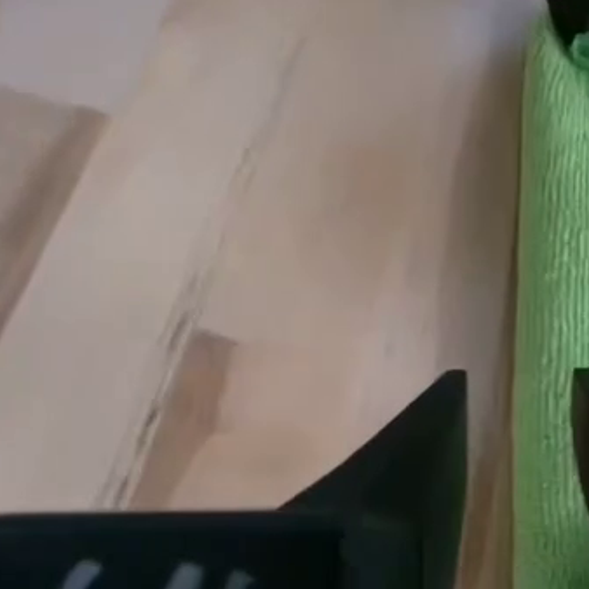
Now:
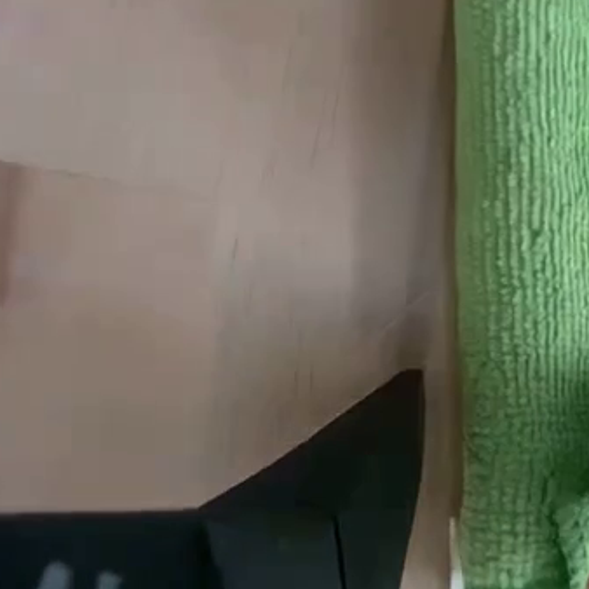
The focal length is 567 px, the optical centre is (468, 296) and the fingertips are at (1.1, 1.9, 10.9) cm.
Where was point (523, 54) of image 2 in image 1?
[557, 268]
